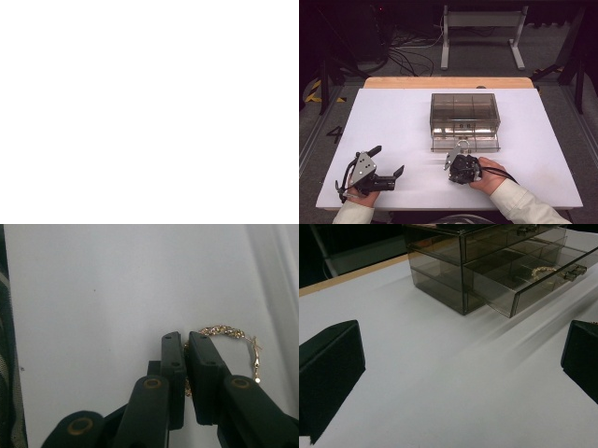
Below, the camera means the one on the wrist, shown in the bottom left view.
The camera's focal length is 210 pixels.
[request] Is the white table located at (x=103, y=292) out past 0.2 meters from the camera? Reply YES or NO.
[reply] NO
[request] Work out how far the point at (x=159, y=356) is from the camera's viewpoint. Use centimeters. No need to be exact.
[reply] 11 centimeters
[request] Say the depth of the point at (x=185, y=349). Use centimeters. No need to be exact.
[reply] 10 centimeters
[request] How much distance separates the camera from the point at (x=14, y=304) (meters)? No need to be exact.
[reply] 0.12 meters
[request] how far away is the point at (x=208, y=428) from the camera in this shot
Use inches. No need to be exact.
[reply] 4 inches
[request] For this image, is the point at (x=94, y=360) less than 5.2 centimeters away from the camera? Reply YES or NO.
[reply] NO
